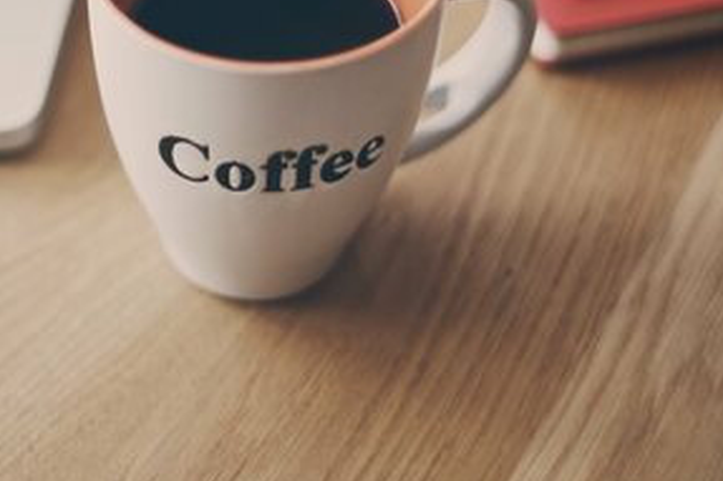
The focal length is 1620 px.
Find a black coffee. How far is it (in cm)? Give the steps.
Position in the image: (265, 6)
Edge pixels: (137, 3), (394, 8)
Span in pixels = sqrt((394 - 137)**2 + (8 - 3)**2) = 257 px
Actual span ~ 7.3 cm
Depth = focal length * actual span / span in pixels = 1620 * 7.3 / 257 = 46.0 cm
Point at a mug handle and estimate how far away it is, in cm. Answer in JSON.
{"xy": [479, 49], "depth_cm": 46.2}
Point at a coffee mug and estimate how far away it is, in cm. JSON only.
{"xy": [288, 119], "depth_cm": 40.1}
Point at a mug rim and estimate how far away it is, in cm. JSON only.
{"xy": [270, 64], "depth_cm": 40.7}
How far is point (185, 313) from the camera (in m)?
0.476
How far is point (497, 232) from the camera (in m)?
0.494
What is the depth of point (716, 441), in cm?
44.2
